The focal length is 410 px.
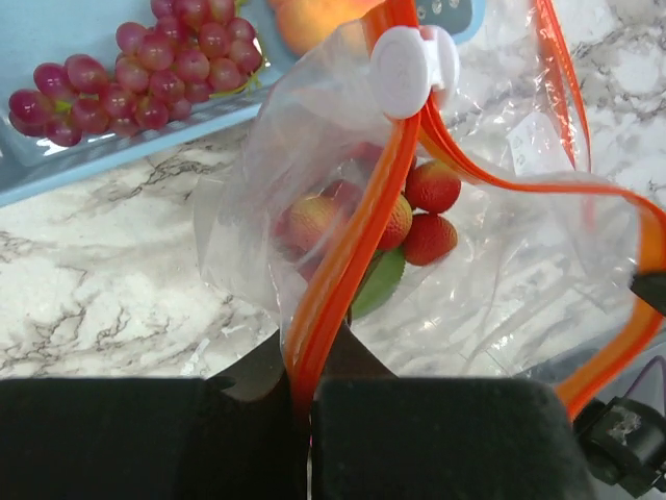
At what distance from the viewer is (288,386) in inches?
2.97

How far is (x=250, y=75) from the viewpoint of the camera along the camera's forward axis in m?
0.25

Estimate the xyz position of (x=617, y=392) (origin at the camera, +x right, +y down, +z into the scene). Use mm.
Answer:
(397, 193, 571)

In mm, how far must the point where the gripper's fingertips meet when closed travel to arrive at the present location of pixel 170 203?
178

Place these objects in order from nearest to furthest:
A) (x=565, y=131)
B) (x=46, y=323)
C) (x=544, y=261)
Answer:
1. (x=46, y=323)
2. (x=565, y=131)
3. (x=544, y=261)

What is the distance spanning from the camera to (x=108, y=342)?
0.29m

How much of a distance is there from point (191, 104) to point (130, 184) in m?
0.07

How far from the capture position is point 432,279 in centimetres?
39.6

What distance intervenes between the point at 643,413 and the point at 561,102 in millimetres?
331

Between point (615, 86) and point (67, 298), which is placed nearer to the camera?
point (67, 298)

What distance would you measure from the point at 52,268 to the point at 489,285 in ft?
1.27

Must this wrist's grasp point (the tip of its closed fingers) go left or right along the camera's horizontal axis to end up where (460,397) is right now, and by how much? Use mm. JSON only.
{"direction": "right", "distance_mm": 17}

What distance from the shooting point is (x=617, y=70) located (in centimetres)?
42.4

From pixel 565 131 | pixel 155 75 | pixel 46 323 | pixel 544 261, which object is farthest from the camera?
pixel 544 261

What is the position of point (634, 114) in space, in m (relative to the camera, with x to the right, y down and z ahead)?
(0.335, -0.159, 0.454)

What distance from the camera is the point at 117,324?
28.7cm

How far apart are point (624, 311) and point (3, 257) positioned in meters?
0.69

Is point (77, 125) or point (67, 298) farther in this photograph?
point (67, 298)

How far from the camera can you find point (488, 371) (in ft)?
1.56

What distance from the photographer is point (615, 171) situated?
1.536 ft

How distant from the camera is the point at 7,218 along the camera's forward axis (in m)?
0.24

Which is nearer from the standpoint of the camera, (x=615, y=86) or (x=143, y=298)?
(x=143, y=298)

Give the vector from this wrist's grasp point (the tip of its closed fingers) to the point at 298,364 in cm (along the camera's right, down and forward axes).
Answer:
(-0.1, 0.3, -6.7)

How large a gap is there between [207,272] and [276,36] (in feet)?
0.55

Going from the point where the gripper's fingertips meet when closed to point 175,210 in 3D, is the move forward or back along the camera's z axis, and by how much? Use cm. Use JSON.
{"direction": "forward", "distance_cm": 13.3}

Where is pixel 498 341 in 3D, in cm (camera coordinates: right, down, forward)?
(18.6, 9.8, 46.6)

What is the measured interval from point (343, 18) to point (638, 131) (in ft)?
1.38
